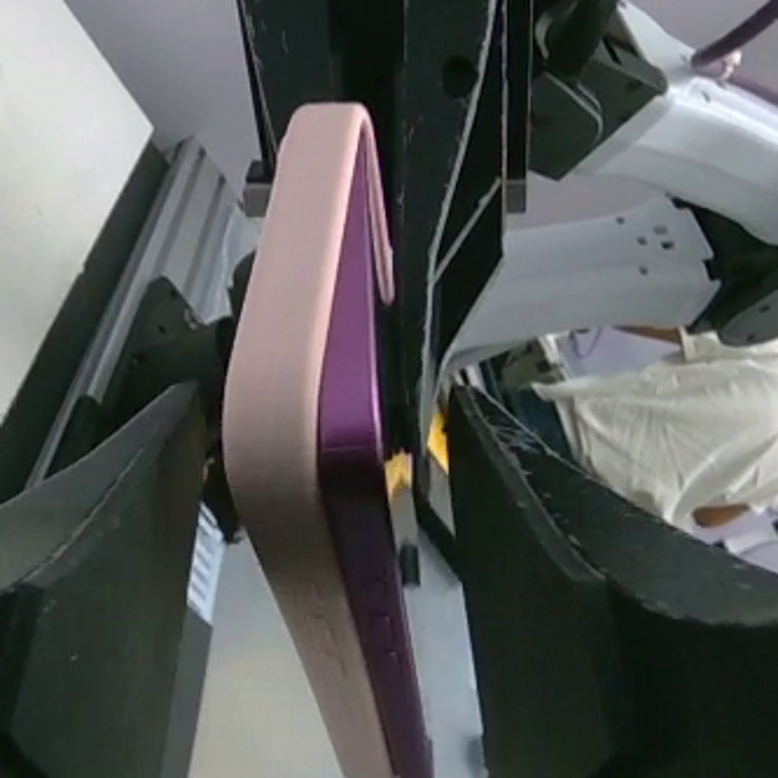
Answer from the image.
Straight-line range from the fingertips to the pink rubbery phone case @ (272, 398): 0.044 metres.
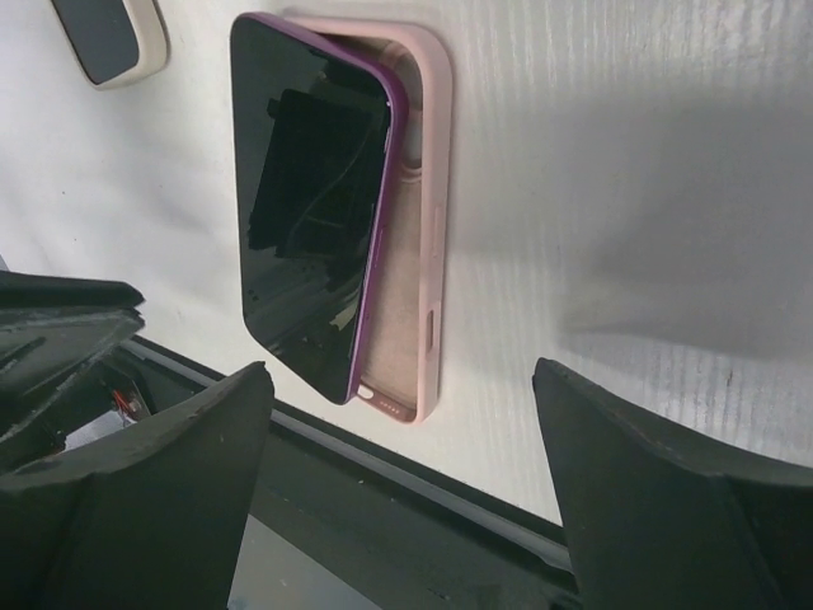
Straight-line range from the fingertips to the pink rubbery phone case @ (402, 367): 0.061 metres.
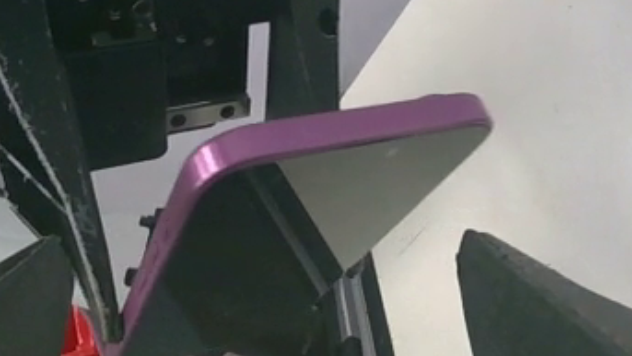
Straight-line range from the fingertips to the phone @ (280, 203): 0.012 metres.
